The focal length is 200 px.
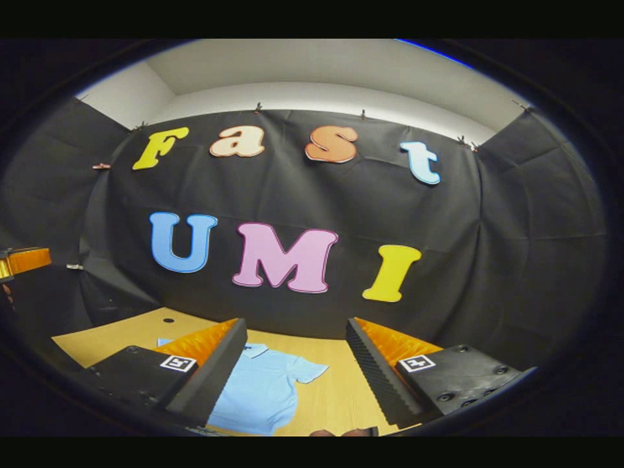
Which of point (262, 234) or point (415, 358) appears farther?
point (262, 234)

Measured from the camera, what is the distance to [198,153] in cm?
63.1

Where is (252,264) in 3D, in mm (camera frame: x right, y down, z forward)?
(-219, 125, 701)

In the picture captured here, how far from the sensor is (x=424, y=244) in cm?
72.4

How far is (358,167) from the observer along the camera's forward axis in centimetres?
67.0

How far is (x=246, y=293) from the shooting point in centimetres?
72.1

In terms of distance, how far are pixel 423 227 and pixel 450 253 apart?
0.746ft

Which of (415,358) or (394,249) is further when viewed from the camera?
(394,249)

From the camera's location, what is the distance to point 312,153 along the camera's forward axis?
2.216ft

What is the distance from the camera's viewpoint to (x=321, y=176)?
26.63 inches

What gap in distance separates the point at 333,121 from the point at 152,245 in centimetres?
97.6

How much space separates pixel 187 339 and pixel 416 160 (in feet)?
2.958

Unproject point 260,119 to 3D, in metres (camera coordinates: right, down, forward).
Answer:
(-0.188, -0.529, 0.630)

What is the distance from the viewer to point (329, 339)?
31.92 inches

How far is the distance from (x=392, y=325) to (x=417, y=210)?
0.598 m

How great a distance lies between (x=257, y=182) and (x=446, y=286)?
1.000 meters

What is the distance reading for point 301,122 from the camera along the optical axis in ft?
2.125

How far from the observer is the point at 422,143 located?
26.12 inches

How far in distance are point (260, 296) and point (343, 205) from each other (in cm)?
50.6

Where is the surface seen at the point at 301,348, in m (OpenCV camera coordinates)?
(-0.036, 0.559, 0.714)

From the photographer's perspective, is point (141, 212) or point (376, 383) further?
point (141, 212)
